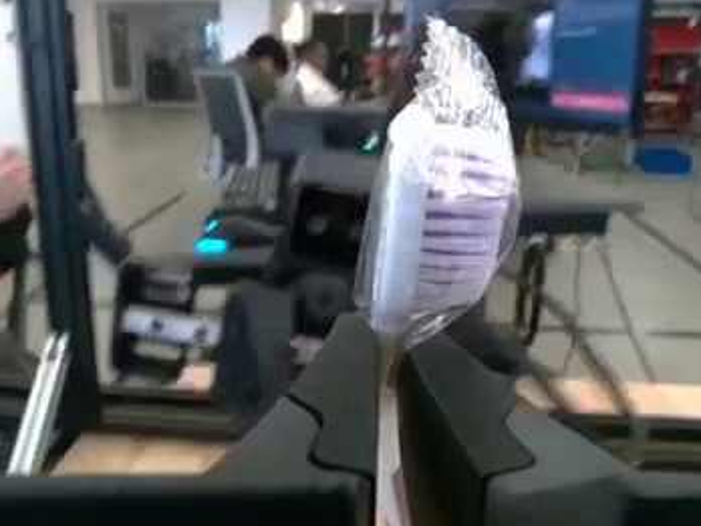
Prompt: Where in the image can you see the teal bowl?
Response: not visible

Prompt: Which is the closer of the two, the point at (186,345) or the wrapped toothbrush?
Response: the wrapped toothbrush

